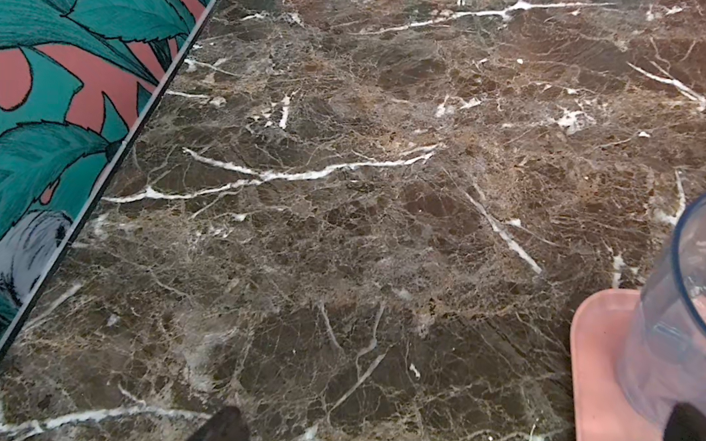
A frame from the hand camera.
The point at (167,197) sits 17in from the camera.
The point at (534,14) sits 17in from the camera.
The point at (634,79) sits 15in from the camera.
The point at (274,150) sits 17in from the camera.
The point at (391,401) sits 12in from the camera.
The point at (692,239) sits 7in from the camera.
